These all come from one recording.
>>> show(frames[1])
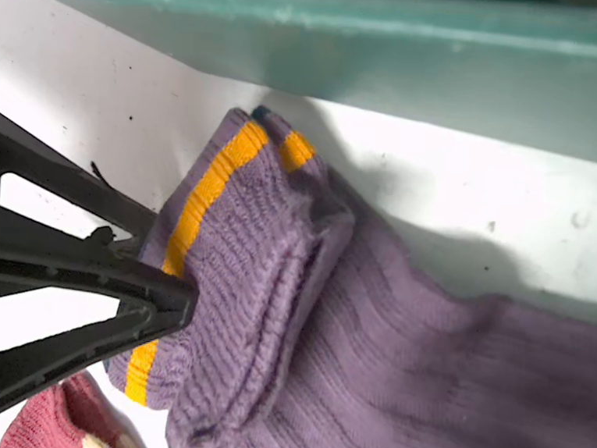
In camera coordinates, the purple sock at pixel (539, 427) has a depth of 11 cm.
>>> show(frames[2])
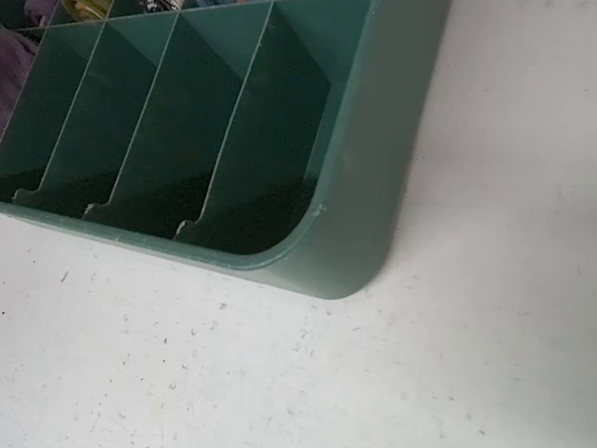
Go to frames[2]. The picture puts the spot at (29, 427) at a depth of 32 cm.
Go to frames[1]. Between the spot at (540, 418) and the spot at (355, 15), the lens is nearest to the spot at (355, 15).
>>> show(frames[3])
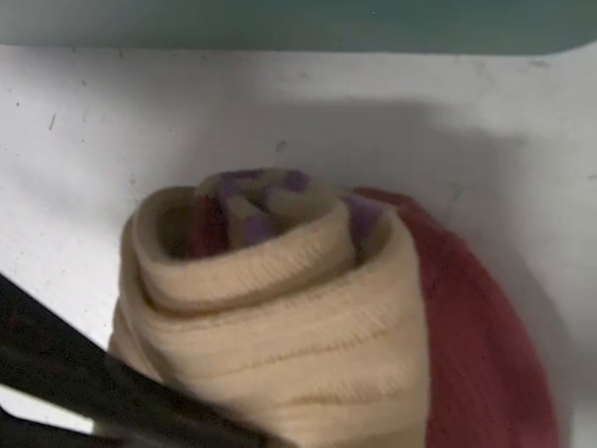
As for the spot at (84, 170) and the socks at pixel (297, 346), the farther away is the spot at (84, 170).
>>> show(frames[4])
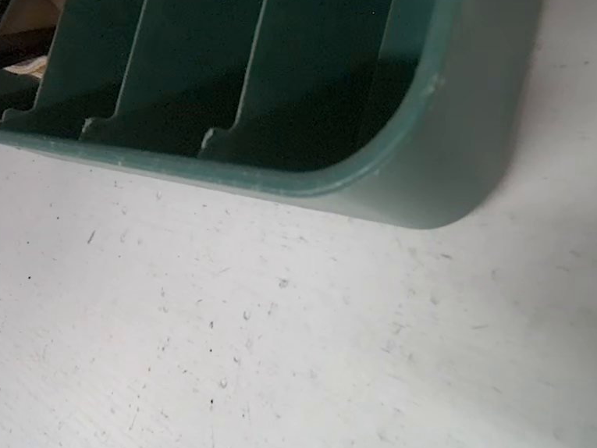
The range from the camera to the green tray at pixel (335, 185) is 11 cm.
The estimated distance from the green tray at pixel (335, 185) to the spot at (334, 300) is 9 cm.
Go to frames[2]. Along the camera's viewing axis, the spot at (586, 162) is 22 cm out.
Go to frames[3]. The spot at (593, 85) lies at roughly 9 cm from the camera.
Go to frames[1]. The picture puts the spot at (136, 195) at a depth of 22 cm.
